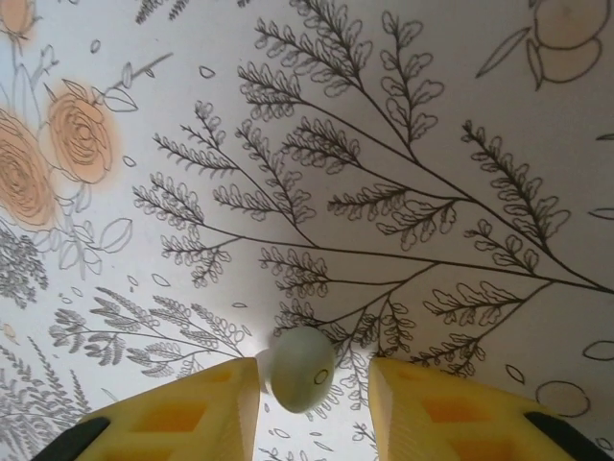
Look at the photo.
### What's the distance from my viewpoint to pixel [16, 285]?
15.9 cm

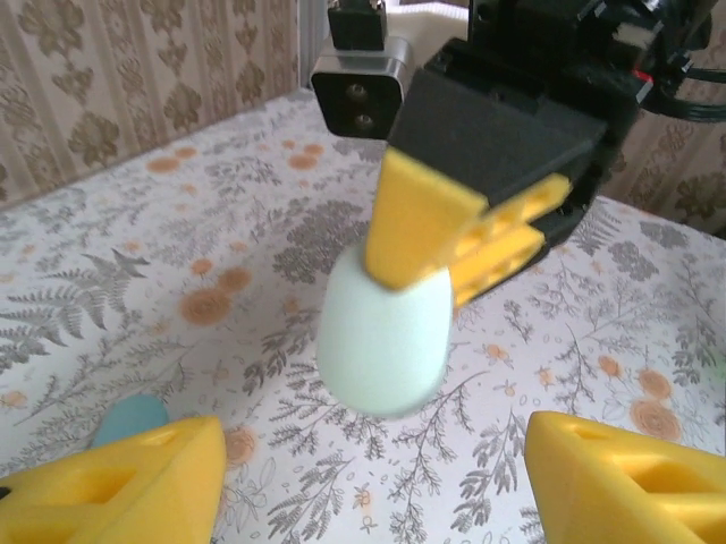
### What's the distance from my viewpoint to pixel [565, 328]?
42.9 cm

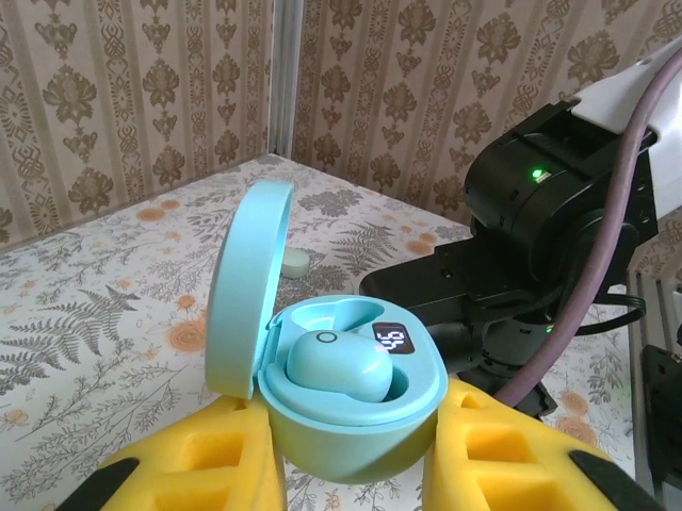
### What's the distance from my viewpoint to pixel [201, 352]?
41.9 cm

